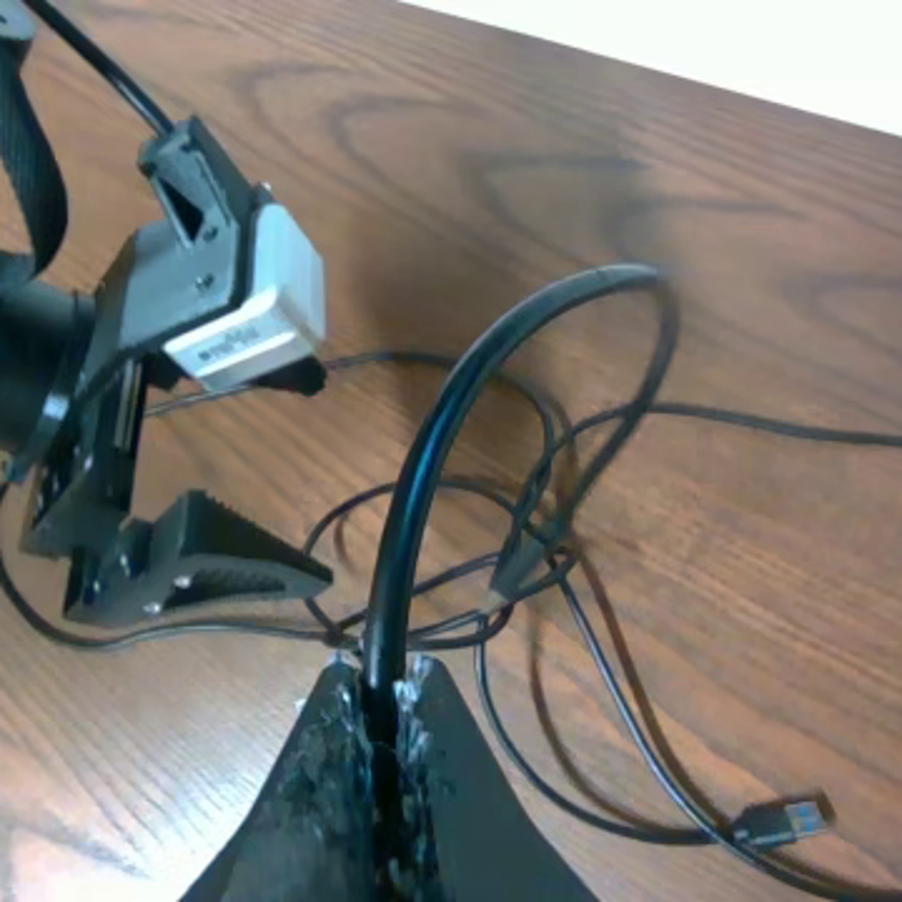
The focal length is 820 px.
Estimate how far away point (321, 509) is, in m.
0.45
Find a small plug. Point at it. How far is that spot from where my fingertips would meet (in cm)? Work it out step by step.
Where the fingertips would meet: pixel (366, 745), depth ≈ 9.5 cm
Small plug: pixel (772, 825), depth ≈ 33.6 cm
Ahead = object depth - fingertip depth = 33.6 - 9.5 = 24.1 cm
Right of the fingertips ≈ 16.9 cm
Down from the fingertips ≈ 12.3 cm
Total distance = √(ahead² + right² + down²) = √(24.1² + 16.9² + 12.3²) = 31.9 cm
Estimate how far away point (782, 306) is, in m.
0.42
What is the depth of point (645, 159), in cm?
46.8
